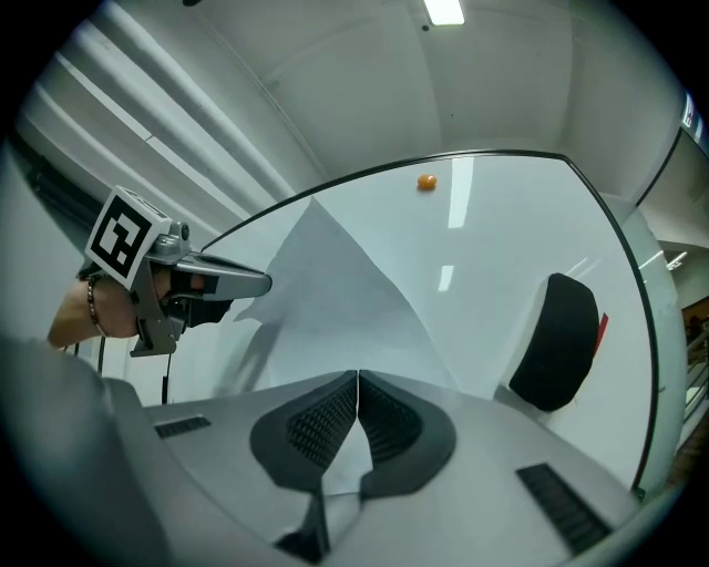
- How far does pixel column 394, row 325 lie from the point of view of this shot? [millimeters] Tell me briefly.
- Close to 171 mm.
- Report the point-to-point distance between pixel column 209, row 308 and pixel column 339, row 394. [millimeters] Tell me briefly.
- Approximately 212 mm.
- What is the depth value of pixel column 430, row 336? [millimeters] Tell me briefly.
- About 152 mm from the camera.
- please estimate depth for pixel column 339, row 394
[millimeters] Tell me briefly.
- It's 82 mm away.
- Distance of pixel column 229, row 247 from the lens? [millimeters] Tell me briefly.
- Around 423 mm.
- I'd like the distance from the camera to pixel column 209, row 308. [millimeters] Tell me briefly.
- 180 mm or so.
